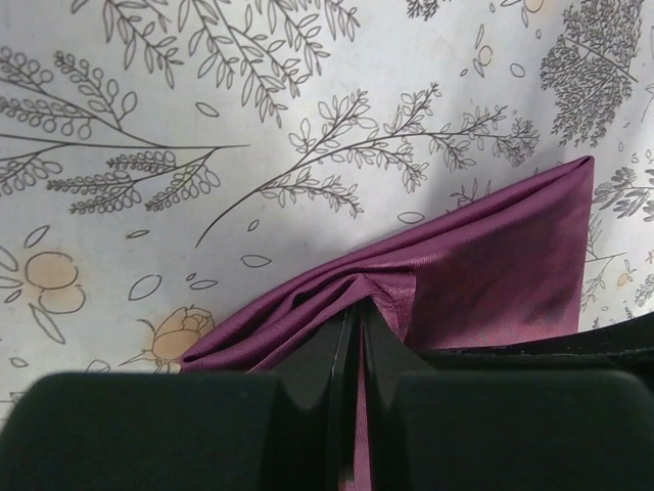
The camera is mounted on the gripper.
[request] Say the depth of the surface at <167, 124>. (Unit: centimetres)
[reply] Approximately 11.0 cm.
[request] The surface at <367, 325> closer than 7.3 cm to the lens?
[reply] Nope.
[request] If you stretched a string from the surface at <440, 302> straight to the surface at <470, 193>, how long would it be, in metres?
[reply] Approximately 0.042 m.
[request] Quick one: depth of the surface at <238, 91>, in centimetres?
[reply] Approximately 11.4 cm.
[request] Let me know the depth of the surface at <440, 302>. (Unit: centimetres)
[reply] Approximately 16.5 cm.
